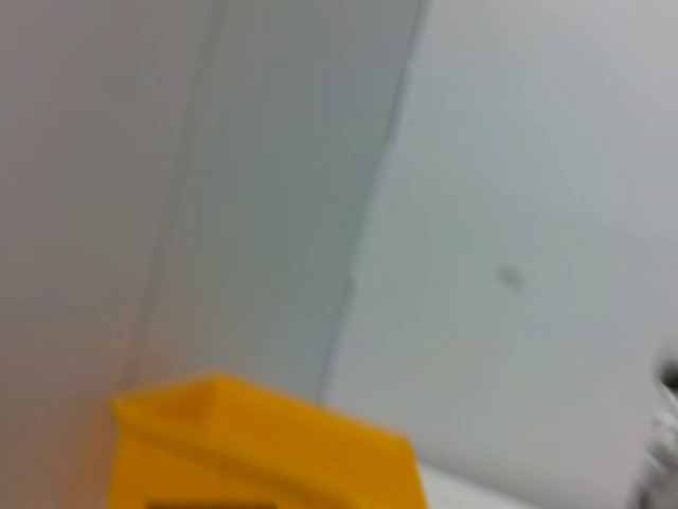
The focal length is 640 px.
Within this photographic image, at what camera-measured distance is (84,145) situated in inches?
15.84

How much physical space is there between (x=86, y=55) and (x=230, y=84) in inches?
5.70

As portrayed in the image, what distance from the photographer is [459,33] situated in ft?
2.744

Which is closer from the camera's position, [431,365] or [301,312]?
[301,312]

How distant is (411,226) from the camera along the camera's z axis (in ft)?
2.774

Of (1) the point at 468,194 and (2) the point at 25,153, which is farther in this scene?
(1) the point at 468,194

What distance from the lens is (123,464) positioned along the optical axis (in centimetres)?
45.1

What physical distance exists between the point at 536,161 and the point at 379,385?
0.347 m

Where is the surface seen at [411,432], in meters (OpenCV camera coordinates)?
(0.103, 0.225, 0.835)

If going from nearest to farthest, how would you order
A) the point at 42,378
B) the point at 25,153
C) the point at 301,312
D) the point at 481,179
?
the point at 25,153 → the point at 42,378 → the point at 301,312 → the point at 481,179

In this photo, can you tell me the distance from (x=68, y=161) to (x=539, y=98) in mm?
594

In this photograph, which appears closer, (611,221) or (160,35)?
(160,35)

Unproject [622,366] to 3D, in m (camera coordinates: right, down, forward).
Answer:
(0.337, 0.127, 0.756)

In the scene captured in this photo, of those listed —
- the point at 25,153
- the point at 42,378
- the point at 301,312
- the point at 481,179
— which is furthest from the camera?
the point at 481,179

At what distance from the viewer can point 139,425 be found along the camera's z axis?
17.32 inches

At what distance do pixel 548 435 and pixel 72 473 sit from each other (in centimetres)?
54.8

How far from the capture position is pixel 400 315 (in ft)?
2.773

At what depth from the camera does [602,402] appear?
762 mm

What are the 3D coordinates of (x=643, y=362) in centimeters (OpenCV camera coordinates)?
(35.8, 12.0, 74.9)

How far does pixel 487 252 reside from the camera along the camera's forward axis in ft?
2.660

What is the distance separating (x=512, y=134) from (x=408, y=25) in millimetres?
184

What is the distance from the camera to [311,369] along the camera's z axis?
0.785 m

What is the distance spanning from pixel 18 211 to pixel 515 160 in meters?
0.600
